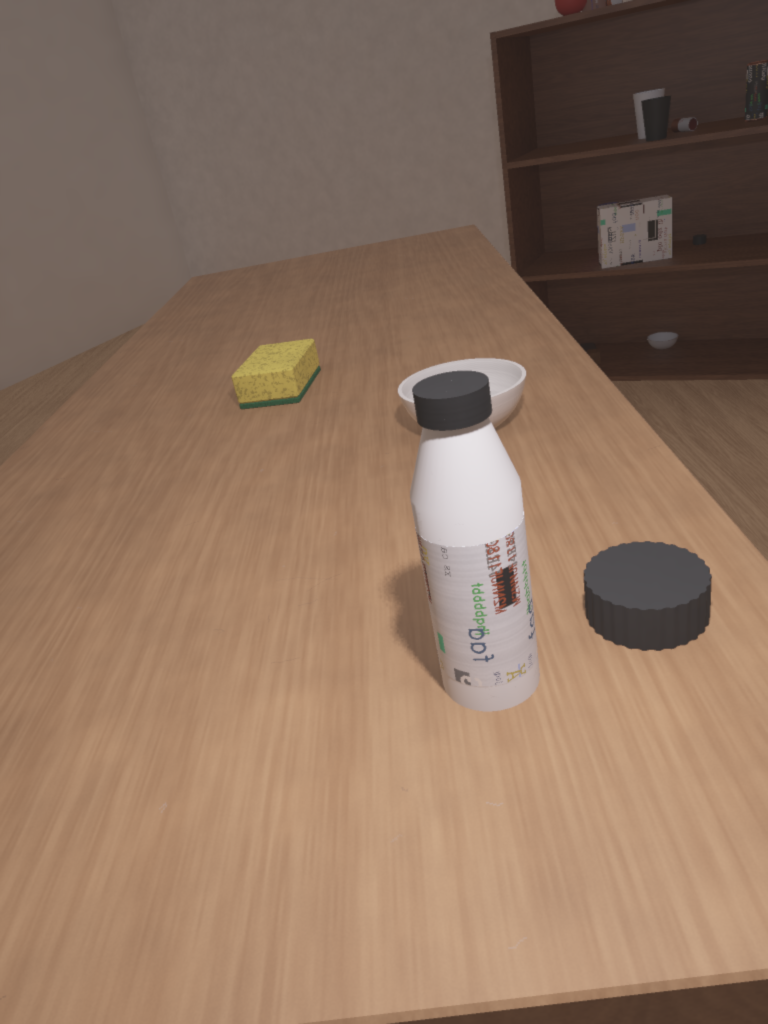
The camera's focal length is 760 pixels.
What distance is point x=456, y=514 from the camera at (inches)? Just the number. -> 11.7
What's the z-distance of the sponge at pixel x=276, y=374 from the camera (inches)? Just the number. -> 29.5
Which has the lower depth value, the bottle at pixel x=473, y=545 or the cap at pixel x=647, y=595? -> bottle
